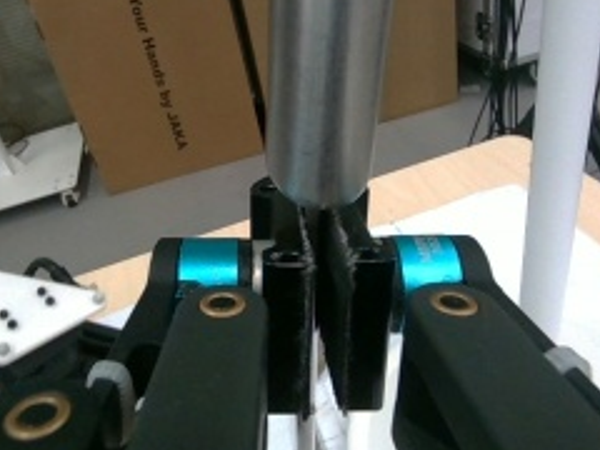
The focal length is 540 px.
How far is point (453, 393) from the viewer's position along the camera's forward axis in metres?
0.061

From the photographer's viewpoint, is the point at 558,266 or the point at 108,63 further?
the point at 108,63

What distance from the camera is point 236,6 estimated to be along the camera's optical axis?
72.23 inches

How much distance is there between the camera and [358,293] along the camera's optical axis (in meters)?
0.085

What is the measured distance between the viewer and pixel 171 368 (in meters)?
0.060

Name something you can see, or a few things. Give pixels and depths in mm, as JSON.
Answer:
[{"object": "pole", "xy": [576, 86], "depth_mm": 197}]

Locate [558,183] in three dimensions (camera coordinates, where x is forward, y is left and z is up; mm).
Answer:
(222, -101, 17)

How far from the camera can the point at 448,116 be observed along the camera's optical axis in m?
2.100

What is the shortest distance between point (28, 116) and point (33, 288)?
2.579 metres

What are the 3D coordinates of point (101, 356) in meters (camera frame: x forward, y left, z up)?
(0.316, 0.118, -0.078)

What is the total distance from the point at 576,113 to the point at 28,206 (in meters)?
2.202

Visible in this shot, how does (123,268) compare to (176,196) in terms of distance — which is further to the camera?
(176,196)

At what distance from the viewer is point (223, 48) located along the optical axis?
1832mm

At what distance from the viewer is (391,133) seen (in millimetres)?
2071

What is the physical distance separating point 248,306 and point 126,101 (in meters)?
1.920

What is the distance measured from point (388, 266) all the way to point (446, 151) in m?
1.906

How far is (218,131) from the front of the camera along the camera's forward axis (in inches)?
78.25

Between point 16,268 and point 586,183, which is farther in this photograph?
point 16,268
